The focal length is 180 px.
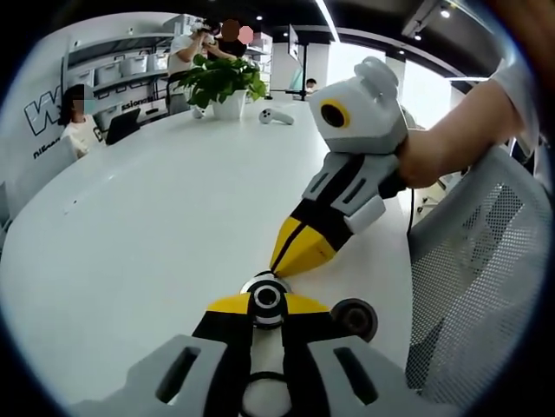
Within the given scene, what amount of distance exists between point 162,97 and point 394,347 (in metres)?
3.156

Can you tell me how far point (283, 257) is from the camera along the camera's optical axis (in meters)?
0.141

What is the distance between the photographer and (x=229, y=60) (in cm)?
52.0

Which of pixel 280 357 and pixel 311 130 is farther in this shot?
pixel 311 130

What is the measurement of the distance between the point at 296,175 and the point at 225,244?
17.8cm

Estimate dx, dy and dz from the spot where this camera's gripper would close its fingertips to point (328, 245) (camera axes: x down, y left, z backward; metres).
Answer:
(-0.035, -0.034, -0.012)

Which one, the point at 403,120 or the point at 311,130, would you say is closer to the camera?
the point at 403,120

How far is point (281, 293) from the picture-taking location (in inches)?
4.98

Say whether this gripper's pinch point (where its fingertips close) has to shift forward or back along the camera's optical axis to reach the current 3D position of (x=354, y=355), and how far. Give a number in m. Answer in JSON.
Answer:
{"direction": "back", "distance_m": 0.068}

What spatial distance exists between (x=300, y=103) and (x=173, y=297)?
157.9 cm

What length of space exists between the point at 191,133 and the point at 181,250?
20.48 inches

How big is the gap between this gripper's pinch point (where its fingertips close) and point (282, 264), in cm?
2.9

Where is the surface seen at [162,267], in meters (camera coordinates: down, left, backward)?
(0.055, 0.115, -0.155)

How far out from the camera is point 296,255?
13.2cm

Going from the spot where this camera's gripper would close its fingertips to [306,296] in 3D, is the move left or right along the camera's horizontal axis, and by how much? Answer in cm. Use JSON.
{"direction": "right", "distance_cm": 2.3}

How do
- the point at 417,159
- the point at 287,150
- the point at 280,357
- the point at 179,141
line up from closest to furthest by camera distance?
1. the point at 280,357
2. the point at 417,159
3. the point at 287,150
4. the point at 179,141

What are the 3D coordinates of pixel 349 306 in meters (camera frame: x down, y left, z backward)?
(0.070, -0.055, -0.117)

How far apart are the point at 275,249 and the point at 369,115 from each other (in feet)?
0.436

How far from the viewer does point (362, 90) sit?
0.340 feet

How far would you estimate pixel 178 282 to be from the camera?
145mm

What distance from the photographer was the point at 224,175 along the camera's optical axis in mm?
300

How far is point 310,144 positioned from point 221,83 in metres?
0.436

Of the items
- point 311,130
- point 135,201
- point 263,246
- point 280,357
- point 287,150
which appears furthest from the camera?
point 311,130

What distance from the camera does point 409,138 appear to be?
0.418 feet

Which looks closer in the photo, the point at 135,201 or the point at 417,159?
the point at 417,159

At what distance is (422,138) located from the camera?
0.125 meters

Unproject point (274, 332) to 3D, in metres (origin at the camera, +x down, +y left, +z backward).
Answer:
(0.091, 0.001, -0.119)
